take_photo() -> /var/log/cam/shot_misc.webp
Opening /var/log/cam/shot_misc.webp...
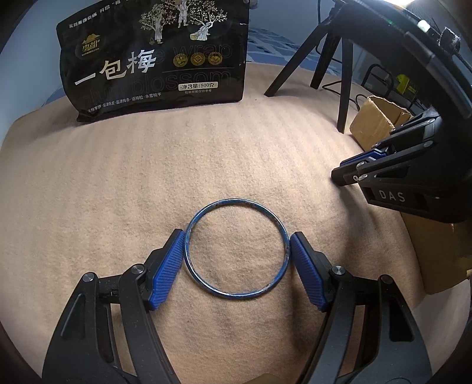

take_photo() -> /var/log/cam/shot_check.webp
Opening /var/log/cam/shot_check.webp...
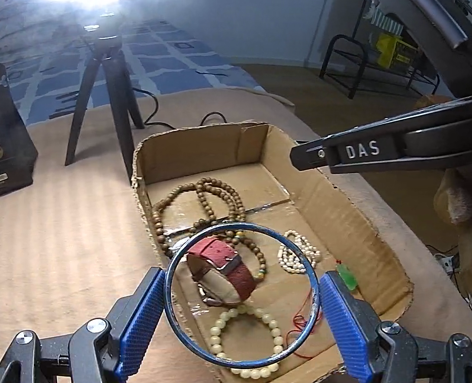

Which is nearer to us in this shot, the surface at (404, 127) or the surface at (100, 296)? The surface at (404, 127)
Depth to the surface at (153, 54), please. 28.0 in
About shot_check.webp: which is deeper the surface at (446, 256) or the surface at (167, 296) The surface at (446, 256)
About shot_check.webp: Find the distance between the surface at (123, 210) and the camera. 10.8 in
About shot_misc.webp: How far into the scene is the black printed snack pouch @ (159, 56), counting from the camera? 6.1 in
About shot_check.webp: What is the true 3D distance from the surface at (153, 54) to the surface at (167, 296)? 31.2 in
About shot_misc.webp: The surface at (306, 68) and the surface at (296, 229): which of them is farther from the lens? The surface at (306, 68)
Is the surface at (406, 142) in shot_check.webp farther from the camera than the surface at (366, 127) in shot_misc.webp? No
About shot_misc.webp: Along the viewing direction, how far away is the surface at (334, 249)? 4.7 in
